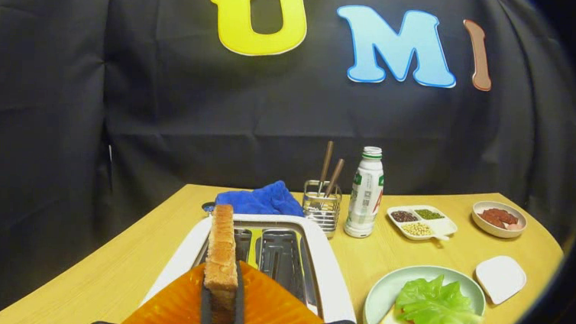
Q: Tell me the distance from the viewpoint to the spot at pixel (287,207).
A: 50.5cm
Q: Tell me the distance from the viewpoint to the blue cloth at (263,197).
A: 54.3cm
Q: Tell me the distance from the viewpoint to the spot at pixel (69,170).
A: 62.7cm
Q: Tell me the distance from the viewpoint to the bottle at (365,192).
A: 48.5cm
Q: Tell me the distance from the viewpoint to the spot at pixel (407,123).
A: 71.5cm
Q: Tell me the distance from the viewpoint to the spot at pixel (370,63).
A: 68.6cm
